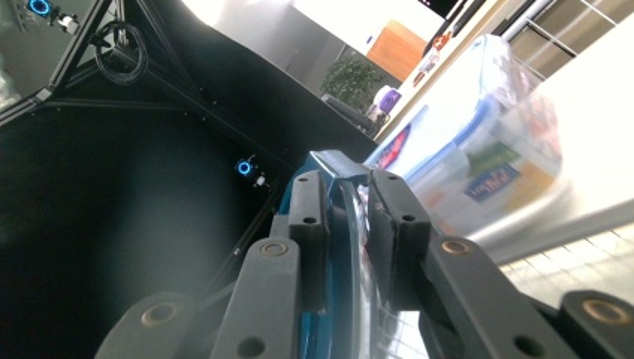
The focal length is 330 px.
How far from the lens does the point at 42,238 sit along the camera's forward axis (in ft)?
3.774

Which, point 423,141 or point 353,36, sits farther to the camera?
point 353,36

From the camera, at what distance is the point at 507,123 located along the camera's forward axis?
0.554ft

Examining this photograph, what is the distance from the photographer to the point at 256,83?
1.451 meters

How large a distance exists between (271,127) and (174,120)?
0.474m

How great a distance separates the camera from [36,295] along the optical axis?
107.5 centimetres

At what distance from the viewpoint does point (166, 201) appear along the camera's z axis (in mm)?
1405

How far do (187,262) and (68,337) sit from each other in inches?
16.93

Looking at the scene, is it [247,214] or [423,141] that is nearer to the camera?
[423,141]

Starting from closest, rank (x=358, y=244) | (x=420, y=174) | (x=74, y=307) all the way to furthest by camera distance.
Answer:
(x=358, y=244) → (x=420, y=174) → (x=74, y=307)

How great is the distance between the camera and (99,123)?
1.407 m

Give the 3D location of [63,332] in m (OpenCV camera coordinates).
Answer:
(-0.832, 0.506, 1.061)

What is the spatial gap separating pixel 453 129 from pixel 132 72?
1635 millimetres

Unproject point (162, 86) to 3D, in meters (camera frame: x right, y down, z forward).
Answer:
(-0.730, -0.440, 1.531)

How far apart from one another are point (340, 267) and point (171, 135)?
1616 mm

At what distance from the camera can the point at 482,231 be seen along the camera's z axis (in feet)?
0.686

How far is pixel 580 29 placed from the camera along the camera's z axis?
1.102 metres
